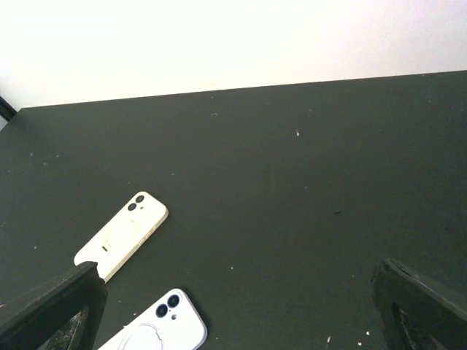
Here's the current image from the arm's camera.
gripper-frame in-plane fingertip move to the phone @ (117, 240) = Left: 0.179 m, then down: 0.206 m.
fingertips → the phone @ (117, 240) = 0.384 m.
